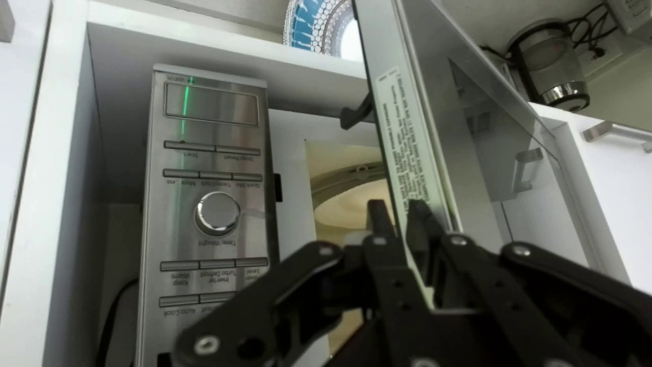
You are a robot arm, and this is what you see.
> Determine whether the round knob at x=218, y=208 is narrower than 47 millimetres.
yes
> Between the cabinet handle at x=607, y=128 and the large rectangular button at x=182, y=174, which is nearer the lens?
the large rectangular button
